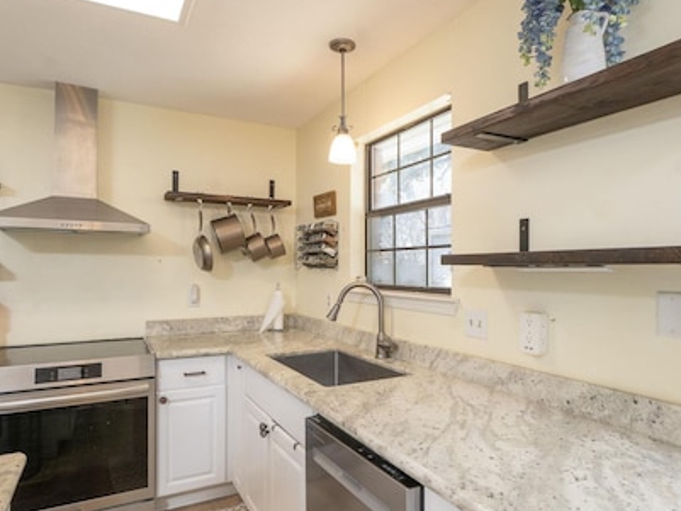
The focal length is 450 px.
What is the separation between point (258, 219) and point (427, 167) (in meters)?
1.48

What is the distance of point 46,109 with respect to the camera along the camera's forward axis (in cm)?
272

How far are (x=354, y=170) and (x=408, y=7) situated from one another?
3.18 feet

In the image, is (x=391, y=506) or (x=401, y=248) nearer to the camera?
(x=391, y=506)

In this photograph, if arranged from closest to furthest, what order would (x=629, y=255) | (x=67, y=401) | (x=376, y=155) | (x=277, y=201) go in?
(x=629, y=255) → (x=67, y=401) → (x=376, y=155) → (x=277, y=201)

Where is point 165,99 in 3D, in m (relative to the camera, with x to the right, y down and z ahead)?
(-1.09, -0.98, 2.85)

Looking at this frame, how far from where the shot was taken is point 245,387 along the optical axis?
2319 millimetres

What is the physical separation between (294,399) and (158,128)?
216 cm

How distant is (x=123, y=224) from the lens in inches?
95.4

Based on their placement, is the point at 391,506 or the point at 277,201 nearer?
the point at 391,506

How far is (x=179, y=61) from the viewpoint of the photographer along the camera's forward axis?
233 centimetres

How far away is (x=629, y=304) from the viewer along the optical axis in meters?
1.23

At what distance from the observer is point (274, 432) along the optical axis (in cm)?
186

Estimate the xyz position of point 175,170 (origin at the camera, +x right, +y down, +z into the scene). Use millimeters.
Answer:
(-1091, -564, 3026)

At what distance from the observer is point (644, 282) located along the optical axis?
120 centimetres

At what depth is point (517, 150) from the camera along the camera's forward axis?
158 centimetres

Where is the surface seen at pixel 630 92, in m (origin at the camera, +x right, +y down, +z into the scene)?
(0.74, -0.41, 1.13)

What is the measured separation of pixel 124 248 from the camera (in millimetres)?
2888

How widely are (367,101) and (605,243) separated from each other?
61.9 inches

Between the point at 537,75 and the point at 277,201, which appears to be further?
the point at 277,201

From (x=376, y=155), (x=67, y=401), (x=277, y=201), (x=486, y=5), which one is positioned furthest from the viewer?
(x=277, y=201)

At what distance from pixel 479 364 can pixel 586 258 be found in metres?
0.67

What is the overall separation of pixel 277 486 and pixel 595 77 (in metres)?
1.78
